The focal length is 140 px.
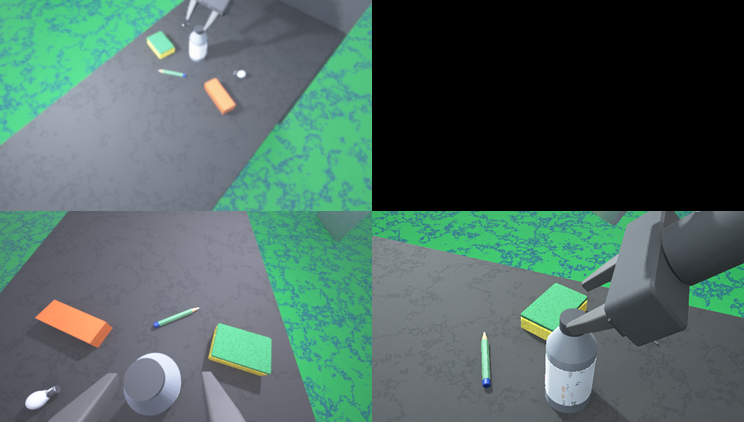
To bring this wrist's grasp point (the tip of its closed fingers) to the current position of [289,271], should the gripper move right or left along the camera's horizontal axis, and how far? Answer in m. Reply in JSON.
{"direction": "right", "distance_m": 1.144}

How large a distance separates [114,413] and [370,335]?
1.942m

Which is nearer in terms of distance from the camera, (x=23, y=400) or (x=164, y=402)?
(x=164, y=402)

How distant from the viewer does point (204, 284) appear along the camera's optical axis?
31.9 cm

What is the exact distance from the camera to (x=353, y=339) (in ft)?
3.811

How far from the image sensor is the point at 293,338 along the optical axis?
114.3 cm

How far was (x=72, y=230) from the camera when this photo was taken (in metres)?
0.394

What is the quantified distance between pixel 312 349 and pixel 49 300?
154.5cm

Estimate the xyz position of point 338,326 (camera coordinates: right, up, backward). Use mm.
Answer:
(1331, -86, -1214)

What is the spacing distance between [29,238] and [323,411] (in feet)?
10.371

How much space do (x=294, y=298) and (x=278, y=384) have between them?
1456 millimetres

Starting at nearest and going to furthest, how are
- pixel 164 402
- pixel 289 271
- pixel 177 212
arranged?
1. pixel 164 402
2. pixel 177 212
3. pixel 289 271

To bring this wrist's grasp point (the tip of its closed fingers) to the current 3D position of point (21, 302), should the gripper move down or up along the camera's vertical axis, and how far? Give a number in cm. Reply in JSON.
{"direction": "up", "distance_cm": 7.4}

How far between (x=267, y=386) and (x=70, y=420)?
0.826 ft

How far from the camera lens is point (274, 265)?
155.4 cm

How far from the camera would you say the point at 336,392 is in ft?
3.169

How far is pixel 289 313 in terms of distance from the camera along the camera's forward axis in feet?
4.127

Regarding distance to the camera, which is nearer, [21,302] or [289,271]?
[21,302]

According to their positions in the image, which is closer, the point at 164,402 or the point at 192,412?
the point at 164,402

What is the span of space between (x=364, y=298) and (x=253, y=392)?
2.041 metres

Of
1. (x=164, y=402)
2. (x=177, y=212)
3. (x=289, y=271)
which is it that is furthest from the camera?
(x=289, y=271)

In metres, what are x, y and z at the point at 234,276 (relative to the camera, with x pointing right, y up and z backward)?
(0.116, 0.096, -0.335)

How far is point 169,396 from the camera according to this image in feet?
0.412

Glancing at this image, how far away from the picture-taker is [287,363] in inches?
9.54

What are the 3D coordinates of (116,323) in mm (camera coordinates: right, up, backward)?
(-133, -13, -265)

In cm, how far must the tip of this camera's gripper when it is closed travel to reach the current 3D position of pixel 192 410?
14.2

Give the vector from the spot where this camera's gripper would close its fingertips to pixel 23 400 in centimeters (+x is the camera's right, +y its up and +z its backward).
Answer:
(-21.7, -7.6, -10.1)
